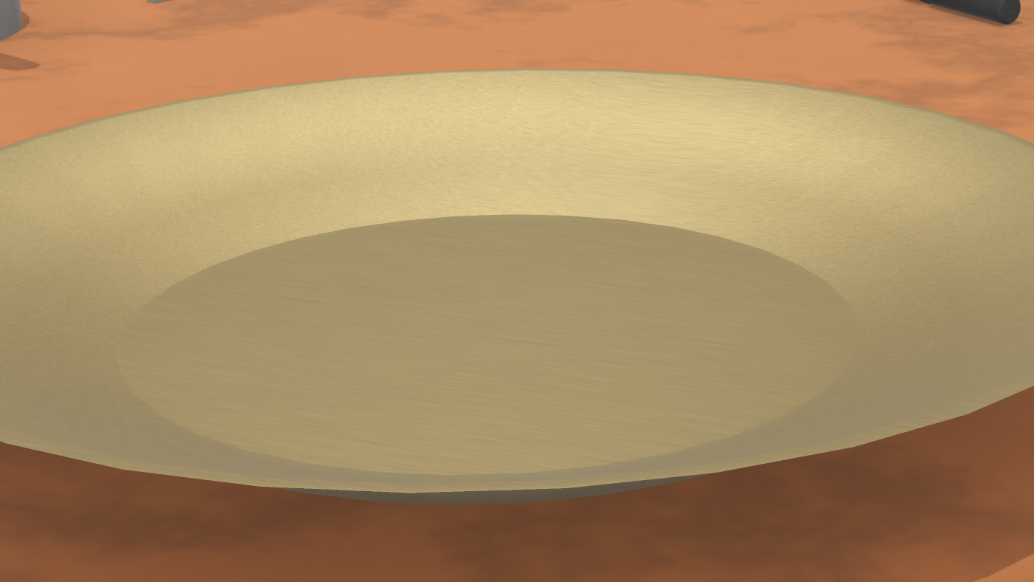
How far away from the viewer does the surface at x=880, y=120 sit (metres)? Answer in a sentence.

I'd say 0.493 meters.

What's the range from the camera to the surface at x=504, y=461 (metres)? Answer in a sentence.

It's about 0.366 meters away.

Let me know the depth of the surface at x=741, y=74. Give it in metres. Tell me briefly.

Close to 0.631 meters.

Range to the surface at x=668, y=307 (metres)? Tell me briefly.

Around 0.435 meters.

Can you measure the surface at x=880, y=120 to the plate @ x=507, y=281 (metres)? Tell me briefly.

approx 0.100 meters

